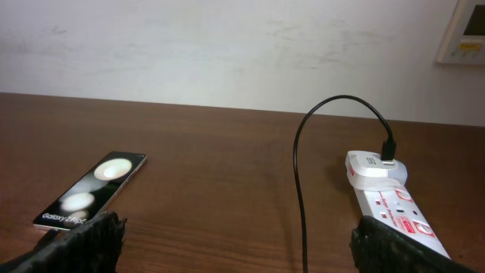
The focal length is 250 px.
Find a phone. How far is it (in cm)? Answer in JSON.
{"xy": [83, 202], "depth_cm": 32.9}
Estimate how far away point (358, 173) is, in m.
0.325
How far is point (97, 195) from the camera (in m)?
0.342
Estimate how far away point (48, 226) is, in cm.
29.5
